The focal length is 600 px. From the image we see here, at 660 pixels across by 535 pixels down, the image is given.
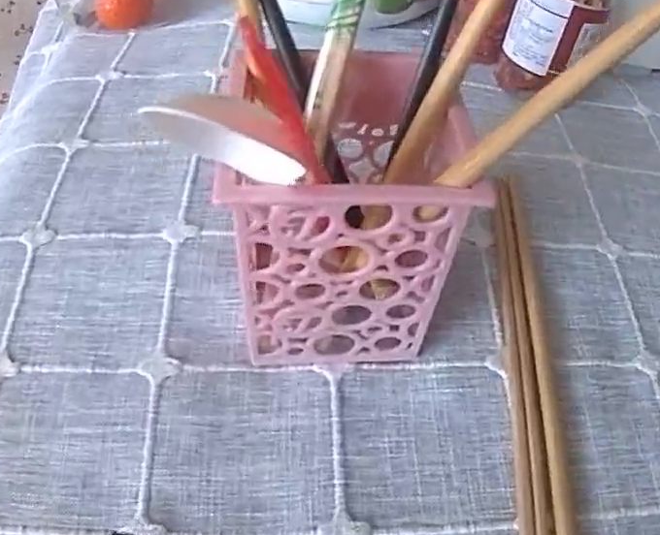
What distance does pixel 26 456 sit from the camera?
19.9 centimetres

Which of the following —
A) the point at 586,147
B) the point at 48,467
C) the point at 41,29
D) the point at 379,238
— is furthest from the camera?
the point at 41,29

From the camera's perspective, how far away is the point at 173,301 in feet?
0.812

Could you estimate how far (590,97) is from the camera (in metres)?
0.375

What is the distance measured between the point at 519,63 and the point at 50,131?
28.2 centimetres

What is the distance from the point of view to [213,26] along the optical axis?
0.397 m

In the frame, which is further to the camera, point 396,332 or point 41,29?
point 41,29

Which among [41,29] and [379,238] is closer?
[379,238]

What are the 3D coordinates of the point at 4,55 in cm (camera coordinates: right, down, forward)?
(-31.1, -21.3, 48.5)

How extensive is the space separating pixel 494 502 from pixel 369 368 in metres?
0.071

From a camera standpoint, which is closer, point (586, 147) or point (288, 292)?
point (288, 292)

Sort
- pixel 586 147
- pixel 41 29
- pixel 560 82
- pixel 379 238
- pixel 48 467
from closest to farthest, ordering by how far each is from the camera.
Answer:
pixel 560 82 < pixel 379 238 < pixel 48 467 < pixel 586 147 < pixel 41 29

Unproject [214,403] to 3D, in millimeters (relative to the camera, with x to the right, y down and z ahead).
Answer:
(-44, 50, 219)

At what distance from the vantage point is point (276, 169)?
141mm

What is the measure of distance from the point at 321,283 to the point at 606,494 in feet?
0.439

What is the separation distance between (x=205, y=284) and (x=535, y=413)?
146mm

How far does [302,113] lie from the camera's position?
0.648 ft

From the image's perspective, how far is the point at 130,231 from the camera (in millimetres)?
271

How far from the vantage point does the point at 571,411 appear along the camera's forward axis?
0.726 feet

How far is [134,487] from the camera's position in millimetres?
195

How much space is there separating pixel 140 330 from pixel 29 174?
5.01 inches

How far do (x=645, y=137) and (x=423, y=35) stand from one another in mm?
170

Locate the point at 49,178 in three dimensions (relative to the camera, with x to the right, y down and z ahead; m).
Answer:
(-0.149, -0.052, 0.291)
